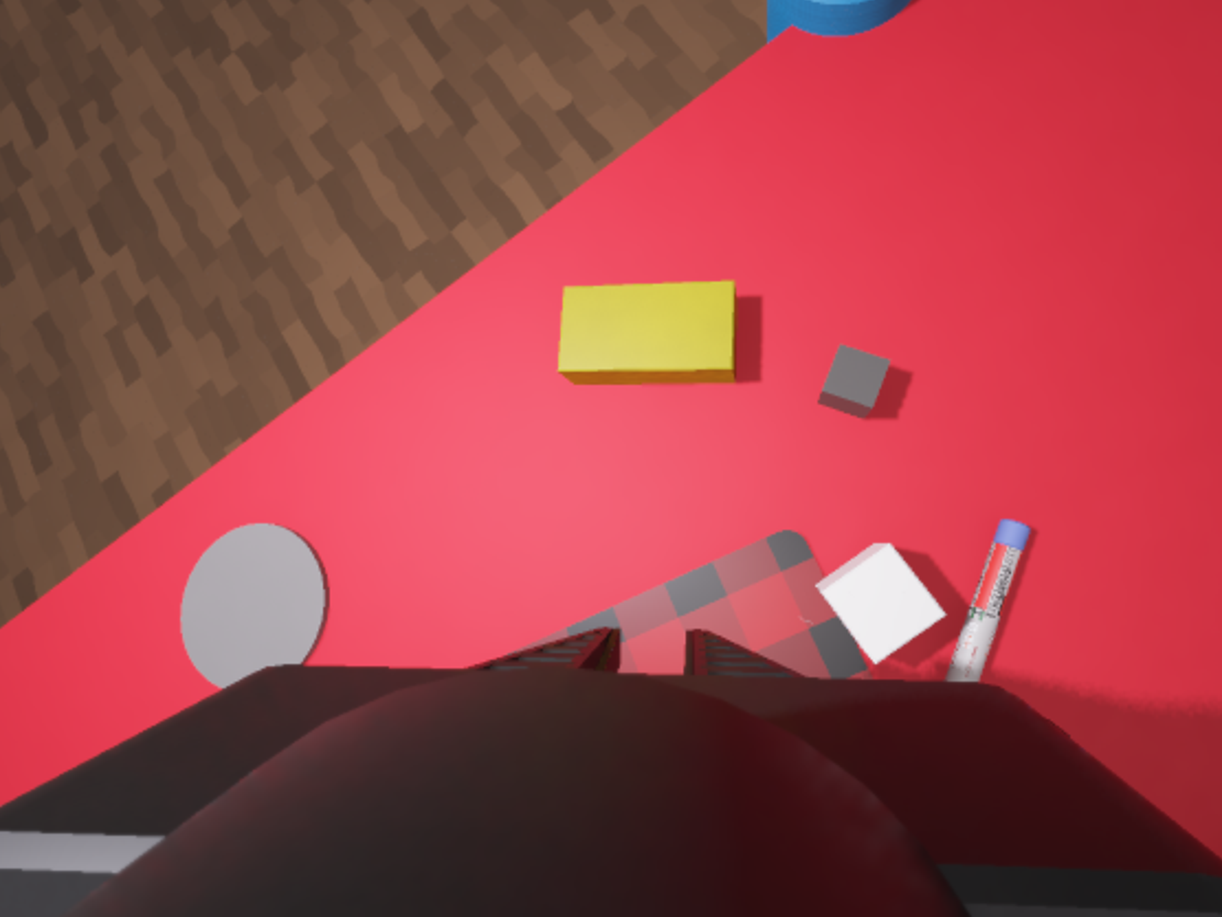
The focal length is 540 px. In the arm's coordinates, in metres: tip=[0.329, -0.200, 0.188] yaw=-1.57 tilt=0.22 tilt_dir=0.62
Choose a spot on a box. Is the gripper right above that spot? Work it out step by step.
Box: at (649, 333)
Going straight down, the gripper lands at: (709, 593)
Offset right in the image ≈ -0.030 m
Offset up in the image ≈ 0.129 m
Image right, in the arm's axes = (cos(yaw), sin(yaw)) = (cos(-1.57), sin(-1.57)) = (0.001, -1.000)
Image up, in the arm's axes = (-sin(yaw), cos(yaw)) = (1.000, 0.001)
Move = offset right × image right + offset up × image up = -0.030 × (0.001, -1.000) + 0.129 × (1.000, 0.001) = (0.129, 0.030) m
Goal = tip + move = (0.329, -0.200) + (0.129, 0.030) = (0.458, -0.170) m
Distance to move = √(0.129² + 0.030²) = 0.132 m
Lined up (within 0.02 m)? 0.132 ≥ 0.02, so no
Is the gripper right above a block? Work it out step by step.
Block: at (880, 601)
Going straight down, the gripper lands at: (709, 593)
Offset right in the image ≈ 0.075 m
Offset up in the image ≈ 0.003 m
Image right, in the arm's axes = (cos(yaw), sin(yaw)) = (cos(-1.57), sin(-1.57)) = (0.001, -1.000)
Image up, in the arm's axes = (-sin(yaw), cos(yaw)) = (1.000, 0.001)
Move = offset right × image right + offset up × image up = 0.075 × (0.001, -1.000) + 0.003 × (1.000, 0.001) = (0.003, -0.075) m
Goal = tip + move = (0.329, -0.200) + (0.003, -0.075) = (0.332, -0.275) m
Distance to move = √(0.003² + (-0.075)²) = 0.075 m
Lined up (within 0.02 m)? 0.075 ≥ 0.02, so no
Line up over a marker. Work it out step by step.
Marker: at (987, 601)
Going straight down, the gripper lands at: (709, 593)
Offset right in the image ≈ 0.126 m
Offset up in the image ≈ 0.002 m
Image right, in the arm's axes = (cos(yaw), sin(yaw)) = (cos(-1.57), sin(-1.57)) = (0.001, -1.000)
Image up, in the arm's axes = (-sin(yaw), cos(yaw)) = (1.000, 0.001)
Move = offset right × image right + offset up × image up = 0.126 × (0.001, -1.000) + 0.002 × (1.000, 0.001) = (0.002, -0.126) m
Goal = tip + move = (0.329, -0.200) + (0.002, -0.126) = (0.331, -0.326) m
Distance to move = √(0.002² + (-0.126)²) = 0.126 m
Lined up before moving (within 0.02 m)? 0.126 ≥ 0.02, so no
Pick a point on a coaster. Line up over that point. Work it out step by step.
Coaster: at (253, 603)
Going straight down, the gripper lands at: (709, 593)
Offset right in the image ≈ -0.261 m
Offset up in the image ≈ -0.015 m
Image right, in the arm's axes = (cos(yaw), sin(yaw)) = (cos(-1.57), sin(-1.57)) = (0.001, -1.000)
Image up, in the arm's axes = (-sin(yaw), cos(yaw)) = (1.000, 0.001)
Move = offset right × image right + offset up × image up = -0.261 × (0.001, -1.000) + (-0.015) × (1.000, 0.001) = (-0.015, 0.261) m
Goal = tip + move = (0.329, -0.200) + (-0.015, 0.261) = (0.314, 0.061) m
Distance to move = √((-0.015)² + 0.261²) = 0.261 m
Lined up before moving (within 0.02 m)? 0.261 ≥ 0.02, so no
